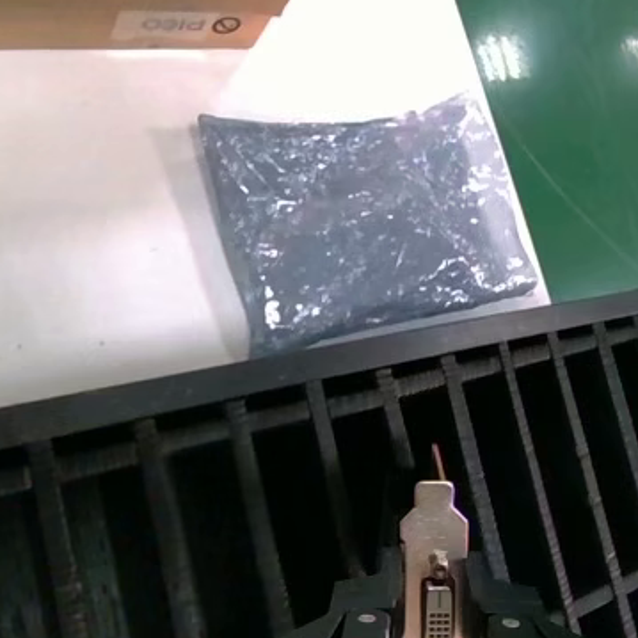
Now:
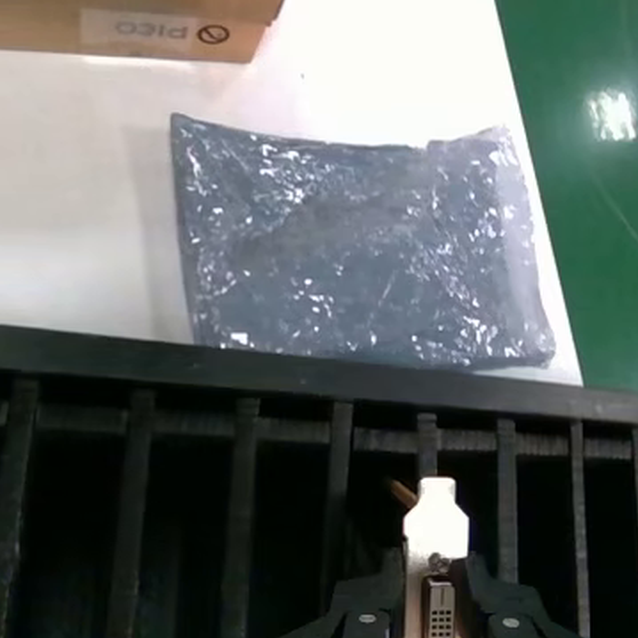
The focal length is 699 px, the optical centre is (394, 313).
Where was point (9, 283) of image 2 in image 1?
[79, 269]
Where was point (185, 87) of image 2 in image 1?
[198, 76]
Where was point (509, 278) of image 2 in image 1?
[493, 224]
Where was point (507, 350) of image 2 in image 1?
[500, 286]
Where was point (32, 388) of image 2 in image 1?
moved
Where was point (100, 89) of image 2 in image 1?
[127, 83]
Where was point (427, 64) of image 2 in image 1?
[400, 40]
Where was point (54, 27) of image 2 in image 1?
[88, 29]
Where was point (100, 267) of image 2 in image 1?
[154, 247]
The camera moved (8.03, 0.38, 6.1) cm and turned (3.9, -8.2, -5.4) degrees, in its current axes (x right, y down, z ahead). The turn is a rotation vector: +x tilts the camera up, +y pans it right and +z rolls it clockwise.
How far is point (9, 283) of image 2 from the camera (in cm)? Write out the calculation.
Same point in image 1: (79, 269)
Lens distortion: small
Without the rotation = (79, 269) rotated by (-3.9, 8.2, 5.4) degrees = (196, 294)
Shift in x = 196 - 9 = 187 px
Pixels from centre = 196 - 394 = -198 px
Depth = (focal length * move right - pixels from centre * move ahead) / shift = (699 * 8.03 - (-198) * 6.1) / 187 = (5612.97 - (-1207.8)) / 187 = 6820.77 / 187 = 36.5 cm
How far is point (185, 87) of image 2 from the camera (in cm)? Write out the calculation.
Same point in image 1: (198, 76)
Lens distortion: small
Without the rotation = (198, 76) rotated by (-3.9, 8.2, 5.4) degrees = (325, 122)
Shift in x = 325 - 185 = 140 px
Pixels from centre = 325 - 394 = -69 px
Depth = (focal length * move right - pixels from centre * move ahead) / shift = (699 * 8.03 - (-69) * 6.1) / 140 = (5612.97 - (-420.9)) / 140 = 6033.87 / 140 = 43.1 cm
